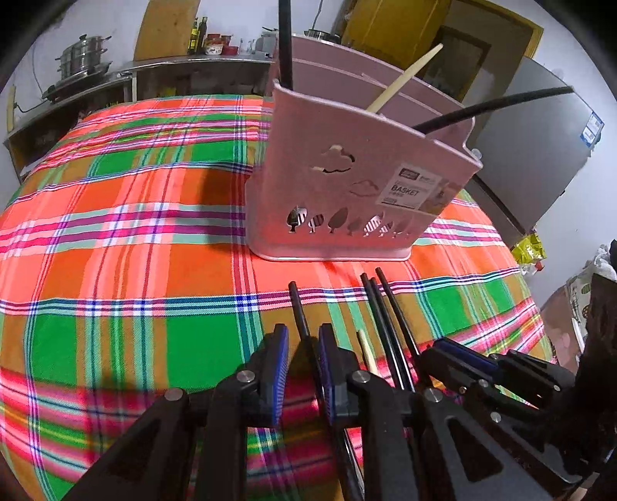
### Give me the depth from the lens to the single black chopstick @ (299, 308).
About 14.4 cm

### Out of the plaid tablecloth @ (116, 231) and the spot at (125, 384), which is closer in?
The spot at (125, 384)

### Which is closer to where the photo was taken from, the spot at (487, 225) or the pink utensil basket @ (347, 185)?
The pink utensil basket @ (347, 185)

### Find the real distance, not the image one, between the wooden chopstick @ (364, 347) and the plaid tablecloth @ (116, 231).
About 19.2 cm

